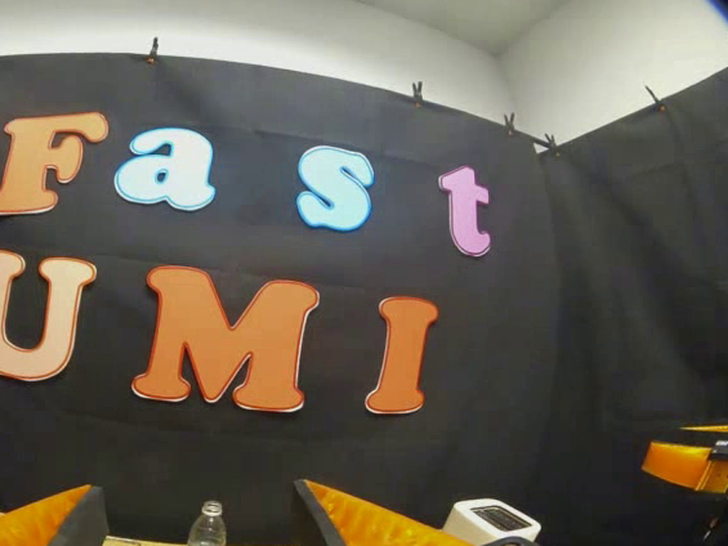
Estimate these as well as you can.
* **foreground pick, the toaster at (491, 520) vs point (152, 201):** The toaster at (491, 520)
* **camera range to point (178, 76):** 90.8 centimeters
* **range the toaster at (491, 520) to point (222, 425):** 62.9 centimeters
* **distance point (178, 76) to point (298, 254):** 63.5 centimeters
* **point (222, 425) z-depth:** 79.9 centimeters
